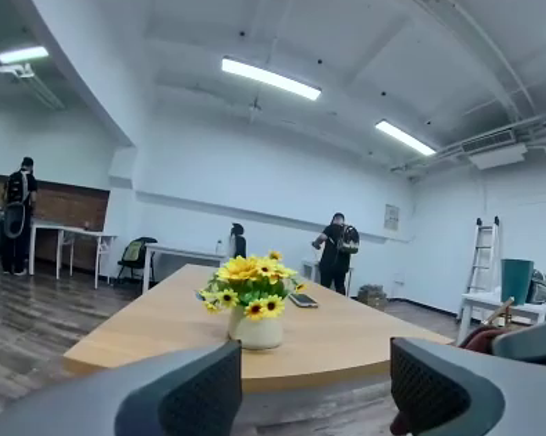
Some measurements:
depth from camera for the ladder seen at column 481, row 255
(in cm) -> Approximately 244.9 centimeters.
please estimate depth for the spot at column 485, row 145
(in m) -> Approximately 2.096 meters.
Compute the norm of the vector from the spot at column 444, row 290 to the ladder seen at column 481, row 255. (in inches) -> Approximately 39.4 inches.
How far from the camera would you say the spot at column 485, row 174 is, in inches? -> Approximately 103.4 inches.
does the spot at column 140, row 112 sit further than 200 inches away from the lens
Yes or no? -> No.
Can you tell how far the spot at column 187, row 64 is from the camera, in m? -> Approximately 2.725 meters.
